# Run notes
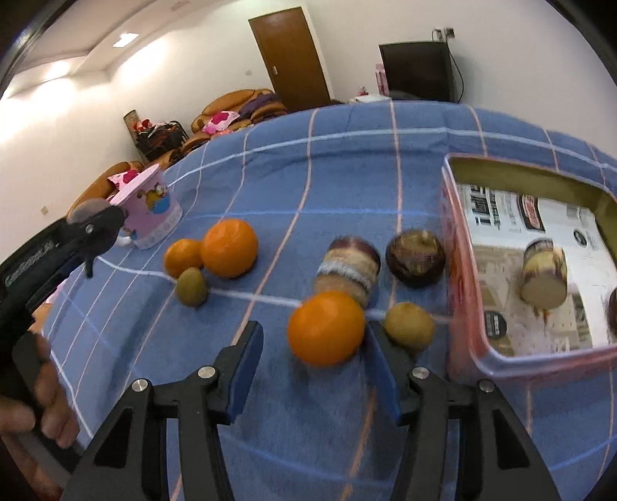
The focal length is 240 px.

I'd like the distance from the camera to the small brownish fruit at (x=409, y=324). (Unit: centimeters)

That's 9.7 centimetres.

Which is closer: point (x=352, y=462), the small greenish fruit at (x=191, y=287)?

Point (x=352, y=462) sits closer.

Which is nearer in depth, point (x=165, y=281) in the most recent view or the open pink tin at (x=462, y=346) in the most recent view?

Going with the open pink tin at (x=462, y=346) in the most recent view.

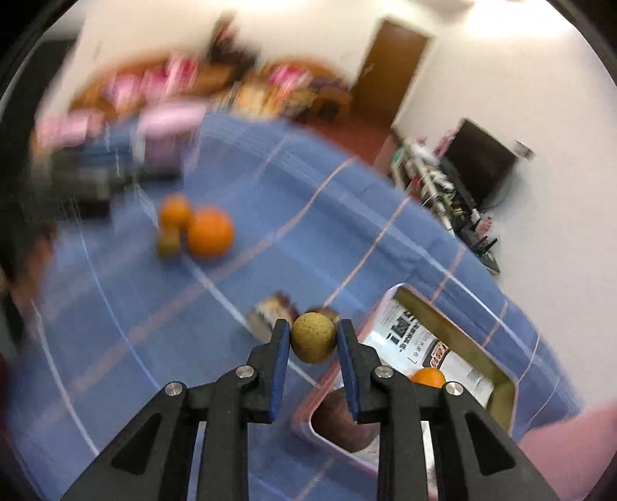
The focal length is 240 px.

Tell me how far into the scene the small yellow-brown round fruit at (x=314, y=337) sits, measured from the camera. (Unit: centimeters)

Roughly 11.0 centimetres from the viewpoint.

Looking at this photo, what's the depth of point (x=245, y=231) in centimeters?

About 25.5 centimetres from the camera.

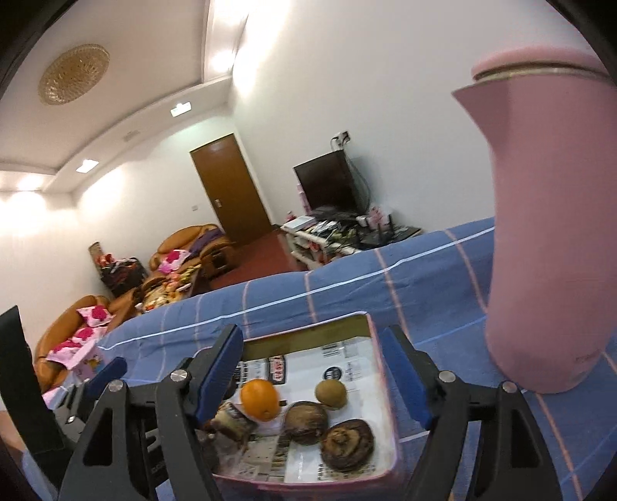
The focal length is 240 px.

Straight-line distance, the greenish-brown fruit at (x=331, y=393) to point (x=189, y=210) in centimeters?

~436.4 centimetres

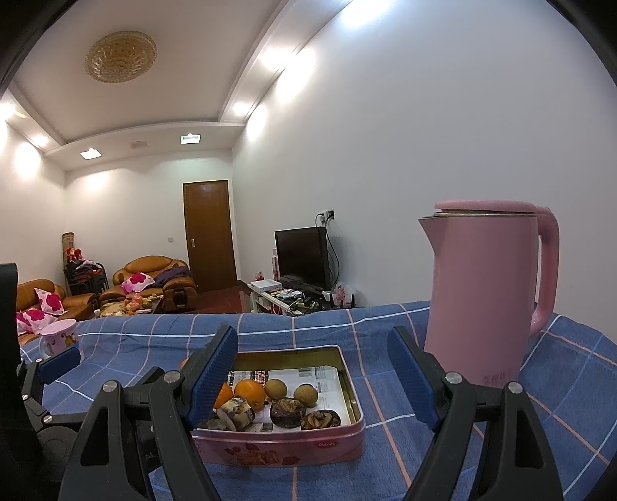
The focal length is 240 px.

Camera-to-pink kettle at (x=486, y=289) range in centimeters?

Roughly 17.0 centimetres from the viewpoint.

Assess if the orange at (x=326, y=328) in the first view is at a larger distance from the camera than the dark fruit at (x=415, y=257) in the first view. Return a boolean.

False

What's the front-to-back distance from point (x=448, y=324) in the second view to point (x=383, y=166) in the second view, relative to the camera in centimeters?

Roughly 222.7 centimetres.

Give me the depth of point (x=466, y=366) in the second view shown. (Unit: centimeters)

Somewhere near 21.3 centimetres.

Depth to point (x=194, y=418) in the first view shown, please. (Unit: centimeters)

The depth is 5.0 centimetres.

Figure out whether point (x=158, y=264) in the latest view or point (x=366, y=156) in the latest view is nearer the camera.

Point (x=366, y=156) in the latest view is nearer the lens.

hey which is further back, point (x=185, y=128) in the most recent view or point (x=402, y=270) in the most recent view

I'd go with point (x=185, y=128) in the most recent view.

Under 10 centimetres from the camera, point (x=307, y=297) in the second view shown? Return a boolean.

False

